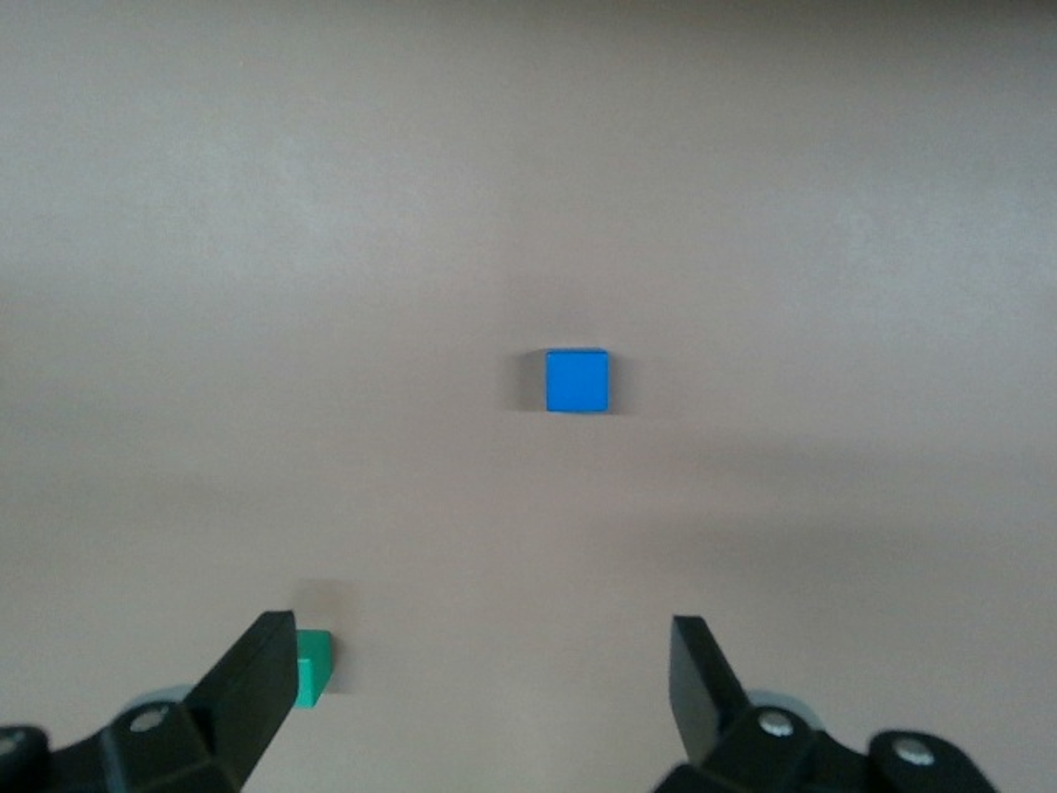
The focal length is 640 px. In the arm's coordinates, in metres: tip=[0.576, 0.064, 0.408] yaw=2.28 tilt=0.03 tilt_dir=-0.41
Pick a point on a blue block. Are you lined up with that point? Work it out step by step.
Blue block: at (578, 372)
Where the gripper would land: (527, 406)
Error right in the image ≈ 0.043 m
Error up in the image ≈ 0.034 m
Image right, in the arm's axes = (cos(yaw), sin(yaw)) = (cos(2.28), sin(2.28)) = (-0.651, 0.759)
Image up, in the arm's axes = (-sin(yaw), cos(yaw)) = (-0.759, -0.651)
Move = error right × image right + error up × image up = 0.043 × (-0.651, 0.759) + 0.034 × (-0.759, -0.651) = (-0.054, 0.011) m
New position = tip + move = (0.576, 0.064) + (-0.054, 0.011) = (0.522, 0.075) m
Distance to move = √((-0.054)² + 0.011²) = 0.055 m
Lined up (within 0.02 m)? 0.055 ≥ 0.02, so no
